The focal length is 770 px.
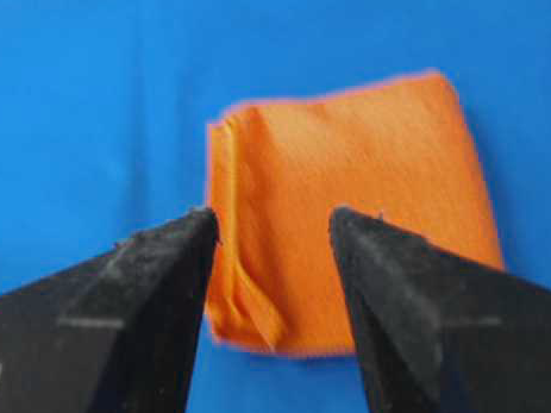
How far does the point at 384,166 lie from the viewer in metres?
0.401

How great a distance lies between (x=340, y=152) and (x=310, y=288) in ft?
0.262

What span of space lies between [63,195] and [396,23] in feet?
0.743

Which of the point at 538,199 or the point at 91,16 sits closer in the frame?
the point at 538,199

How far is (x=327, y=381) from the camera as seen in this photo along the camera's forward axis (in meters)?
0.358

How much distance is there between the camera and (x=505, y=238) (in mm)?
388

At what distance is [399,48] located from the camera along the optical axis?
0.466 metres

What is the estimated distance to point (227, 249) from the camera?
14.97 inches

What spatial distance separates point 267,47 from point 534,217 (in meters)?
0.193

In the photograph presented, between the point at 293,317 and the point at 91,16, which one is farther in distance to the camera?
the point at 91,16

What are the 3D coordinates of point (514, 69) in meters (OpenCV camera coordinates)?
(0.138, -0.079, 0.446)

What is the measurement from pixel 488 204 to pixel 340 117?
0.298ft

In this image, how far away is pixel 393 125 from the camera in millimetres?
403

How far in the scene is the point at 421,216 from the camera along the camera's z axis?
37.9cm

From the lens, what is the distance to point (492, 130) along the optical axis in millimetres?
425

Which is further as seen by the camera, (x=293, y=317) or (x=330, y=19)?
(x=330, y=19)

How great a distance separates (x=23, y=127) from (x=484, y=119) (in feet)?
0.893

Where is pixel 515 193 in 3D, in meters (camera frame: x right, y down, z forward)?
(0.124, -0.007, 0.402)

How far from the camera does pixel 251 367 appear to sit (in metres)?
0.366

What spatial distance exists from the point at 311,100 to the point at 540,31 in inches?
5.90

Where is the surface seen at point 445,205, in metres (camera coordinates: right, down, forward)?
(0.083, -0.001, 0.377)
